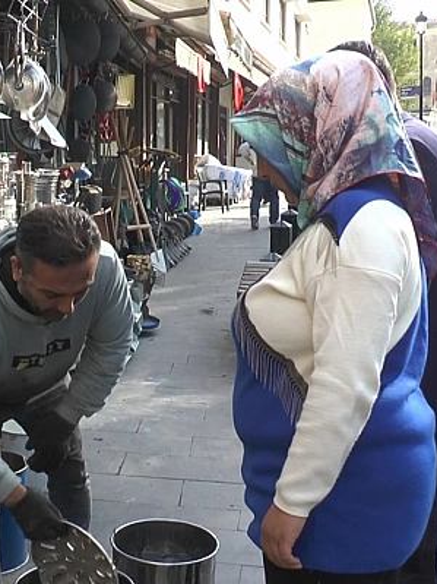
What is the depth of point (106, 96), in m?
10.195
